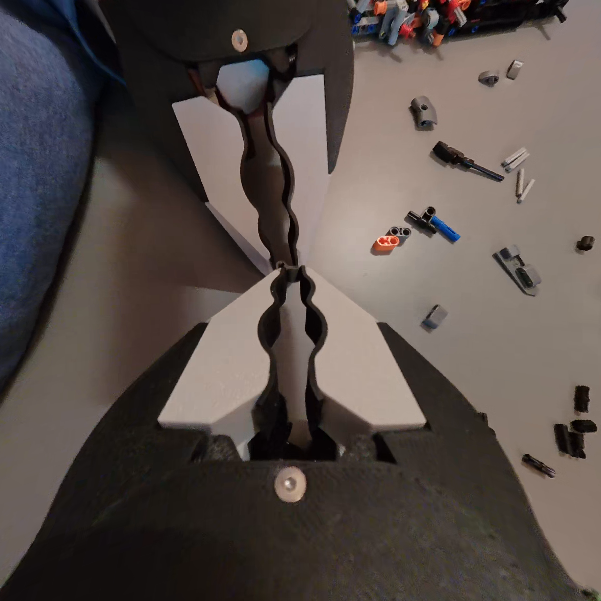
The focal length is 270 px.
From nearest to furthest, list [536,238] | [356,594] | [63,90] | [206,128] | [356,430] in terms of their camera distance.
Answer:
[356,594], [356,430], [206,128], [63,90], [536,238]

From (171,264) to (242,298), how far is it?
0.314 feet

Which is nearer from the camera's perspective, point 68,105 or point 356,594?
point 356,594

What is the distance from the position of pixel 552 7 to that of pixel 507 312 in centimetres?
30.1

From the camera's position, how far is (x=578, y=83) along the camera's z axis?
9.80 inches

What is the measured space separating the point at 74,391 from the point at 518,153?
0.351 m

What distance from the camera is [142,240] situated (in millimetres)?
178

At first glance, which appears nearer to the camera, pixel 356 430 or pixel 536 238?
pixel 356 430

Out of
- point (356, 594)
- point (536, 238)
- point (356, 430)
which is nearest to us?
point (356, 594)

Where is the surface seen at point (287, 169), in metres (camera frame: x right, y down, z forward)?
(-0.007, -0.068, 0.139)

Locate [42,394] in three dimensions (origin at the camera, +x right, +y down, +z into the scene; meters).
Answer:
(-0.145, 0.052, 0.151)

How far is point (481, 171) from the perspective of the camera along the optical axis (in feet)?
0.702

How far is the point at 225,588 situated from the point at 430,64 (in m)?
0.343

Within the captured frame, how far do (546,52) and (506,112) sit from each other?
0.301 ft

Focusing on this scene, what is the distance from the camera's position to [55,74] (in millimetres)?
145

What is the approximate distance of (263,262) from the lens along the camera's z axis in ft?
0.527

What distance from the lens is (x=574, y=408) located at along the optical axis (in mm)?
178

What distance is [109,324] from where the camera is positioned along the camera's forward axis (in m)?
0.163

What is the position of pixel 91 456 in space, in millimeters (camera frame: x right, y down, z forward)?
(-44, 32, 56)

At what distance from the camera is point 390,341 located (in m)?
0.088

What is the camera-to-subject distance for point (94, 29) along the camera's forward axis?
0.511ft

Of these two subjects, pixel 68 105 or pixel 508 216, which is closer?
pixel 68 105

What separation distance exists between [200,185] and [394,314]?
138 mm
